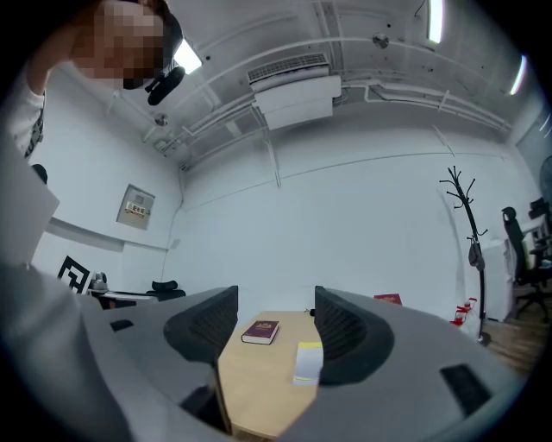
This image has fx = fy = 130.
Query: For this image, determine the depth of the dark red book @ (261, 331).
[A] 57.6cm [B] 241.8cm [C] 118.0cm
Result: A
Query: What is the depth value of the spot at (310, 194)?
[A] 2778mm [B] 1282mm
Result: B
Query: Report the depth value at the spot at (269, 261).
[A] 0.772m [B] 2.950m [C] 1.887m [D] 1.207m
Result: D
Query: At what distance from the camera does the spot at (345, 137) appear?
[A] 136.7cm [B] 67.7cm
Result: A
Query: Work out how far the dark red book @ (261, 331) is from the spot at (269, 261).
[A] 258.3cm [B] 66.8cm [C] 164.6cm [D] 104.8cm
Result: B
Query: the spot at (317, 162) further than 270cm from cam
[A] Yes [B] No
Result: B
